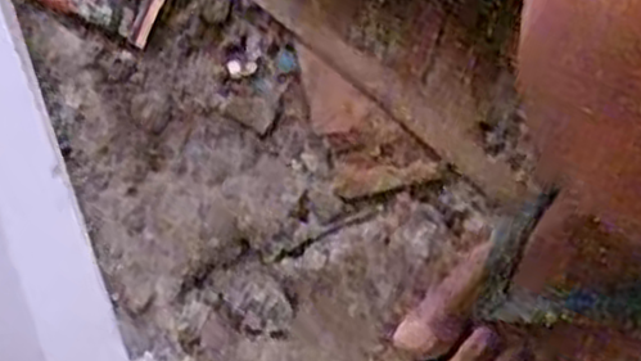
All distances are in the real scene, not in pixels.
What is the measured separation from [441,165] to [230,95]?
0.14m

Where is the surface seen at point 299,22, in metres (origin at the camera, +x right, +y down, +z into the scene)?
(-0.014, -0.103, 0.641)

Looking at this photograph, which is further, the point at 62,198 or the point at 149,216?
the point at 149,216

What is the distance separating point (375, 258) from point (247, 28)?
0.17 metres

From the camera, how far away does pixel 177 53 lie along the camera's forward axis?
629mm

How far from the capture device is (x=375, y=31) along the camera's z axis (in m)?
0.64

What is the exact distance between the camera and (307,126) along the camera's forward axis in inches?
24.68

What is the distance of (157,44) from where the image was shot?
24.78 inches

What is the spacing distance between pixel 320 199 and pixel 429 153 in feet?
0.25

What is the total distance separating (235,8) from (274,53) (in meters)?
0.04

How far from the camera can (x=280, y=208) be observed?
610mm

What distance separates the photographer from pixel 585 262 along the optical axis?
1.933 ft

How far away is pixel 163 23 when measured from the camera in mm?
634

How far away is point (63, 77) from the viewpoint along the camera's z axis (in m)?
0.61

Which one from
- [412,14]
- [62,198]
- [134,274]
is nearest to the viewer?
[62,198]

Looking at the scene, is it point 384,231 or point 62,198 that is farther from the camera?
point 384,231

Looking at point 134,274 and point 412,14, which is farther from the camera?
point 412,14

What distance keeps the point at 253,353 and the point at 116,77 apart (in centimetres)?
19.7

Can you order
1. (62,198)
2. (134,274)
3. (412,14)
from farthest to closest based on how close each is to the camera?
(412,14)
(134,274)
(62,198)

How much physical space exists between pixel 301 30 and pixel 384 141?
0.303 ft

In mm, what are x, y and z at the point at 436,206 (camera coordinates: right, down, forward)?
(71, 16, 614)

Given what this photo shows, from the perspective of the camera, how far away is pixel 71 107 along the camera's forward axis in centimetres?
60.7

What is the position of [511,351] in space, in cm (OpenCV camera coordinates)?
(10.9, 9.8, 57.1)
